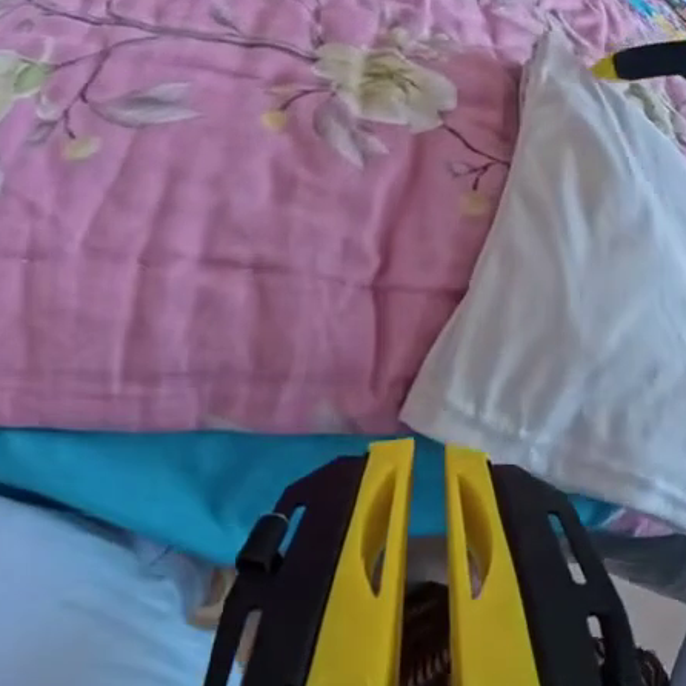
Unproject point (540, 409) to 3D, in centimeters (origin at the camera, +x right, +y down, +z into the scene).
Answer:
(13.6, 4.3, 27.7)

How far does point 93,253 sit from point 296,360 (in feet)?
0.459

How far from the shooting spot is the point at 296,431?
25.3 centimetres

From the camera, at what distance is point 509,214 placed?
31.4 cm

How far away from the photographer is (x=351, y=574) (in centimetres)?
7.5

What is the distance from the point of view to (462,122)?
13.53 inches

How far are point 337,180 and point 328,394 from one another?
0.463 feet

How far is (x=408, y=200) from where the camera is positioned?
297 millimetres

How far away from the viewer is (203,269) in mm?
251

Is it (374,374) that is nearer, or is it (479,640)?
(479,640)

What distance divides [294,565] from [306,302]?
192 millimetres

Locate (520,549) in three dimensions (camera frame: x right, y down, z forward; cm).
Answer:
(3.5, 4.1, 7.4)

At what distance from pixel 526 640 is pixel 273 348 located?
211mm

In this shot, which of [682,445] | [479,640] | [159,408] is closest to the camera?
[479,640]

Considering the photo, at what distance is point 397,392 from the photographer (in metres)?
0.262

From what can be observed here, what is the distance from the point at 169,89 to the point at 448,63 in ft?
0.809

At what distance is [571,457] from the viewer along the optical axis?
0.290m

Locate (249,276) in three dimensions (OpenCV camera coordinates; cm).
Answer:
(-5.4, -3.9, 25.5)

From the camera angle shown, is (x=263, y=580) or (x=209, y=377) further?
(x=209, y=377)

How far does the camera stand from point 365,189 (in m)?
0.290

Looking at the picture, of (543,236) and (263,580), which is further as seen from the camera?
(543,236)

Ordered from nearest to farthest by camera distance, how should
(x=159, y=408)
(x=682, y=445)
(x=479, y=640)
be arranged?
1. (x=479, y=640)
2. (x=159, y=408)
3. (x=682, y=445)

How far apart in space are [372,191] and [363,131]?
0.056m
